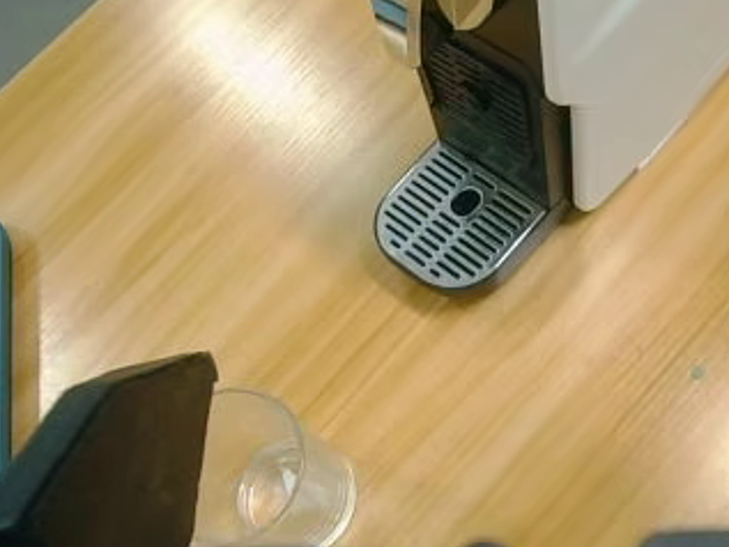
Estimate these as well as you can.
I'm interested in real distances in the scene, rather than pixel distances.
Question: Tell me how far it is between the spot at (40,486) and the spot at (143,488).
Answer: approximately 0.8 inches

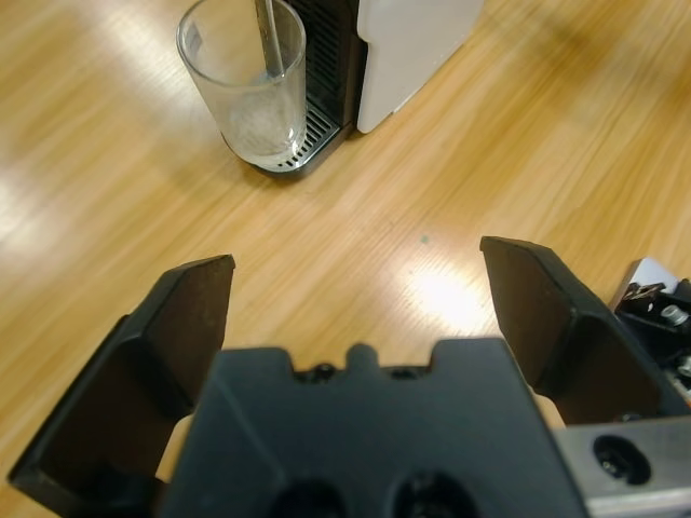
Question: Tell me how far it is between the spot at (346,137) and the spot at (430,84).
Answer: approximately 4.4 inches

